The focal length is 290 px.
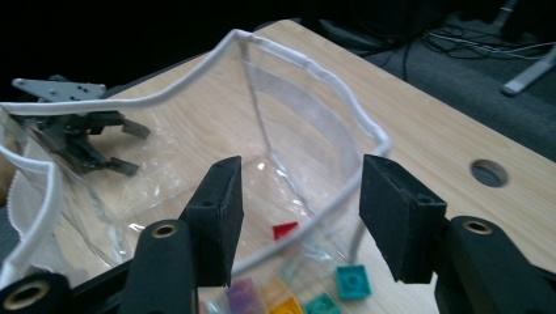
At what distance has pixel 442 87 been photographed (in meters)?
1.484

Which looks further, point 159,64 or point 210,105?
point 159,64

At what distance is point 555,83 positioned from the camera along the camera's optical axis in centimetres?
146.2

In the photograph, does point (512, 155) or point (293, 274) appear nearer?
point (293, 274)

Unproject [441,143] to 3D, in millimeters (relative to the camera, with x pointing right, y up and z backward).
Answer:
(253, 21, -438)

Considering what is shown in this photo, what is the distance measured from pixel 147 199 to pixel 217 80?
0.897 ft

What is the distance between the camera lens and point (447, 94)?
4.757 feet

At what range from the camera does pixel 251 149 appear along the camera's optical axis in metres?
0.448

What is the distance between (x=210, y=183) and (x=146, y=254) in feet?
0.089

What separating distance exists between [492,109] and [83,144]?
1.652 metres

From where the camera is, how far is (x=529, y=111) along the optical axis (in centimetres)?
134.8

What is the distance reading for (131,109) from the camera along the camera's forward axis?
22.4 centimetres

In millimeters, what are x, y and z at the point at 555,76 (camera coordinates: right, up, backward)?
(1463, 426, -1495)

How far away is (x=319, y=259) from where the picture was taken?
1.108ft

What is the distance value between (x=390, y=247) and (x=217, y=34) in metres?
1.645

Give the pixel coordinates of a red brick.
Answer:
(283, 230)

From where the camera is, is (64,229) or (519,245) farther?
(64,229)

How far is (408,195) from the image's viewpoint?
7.3 centimetres
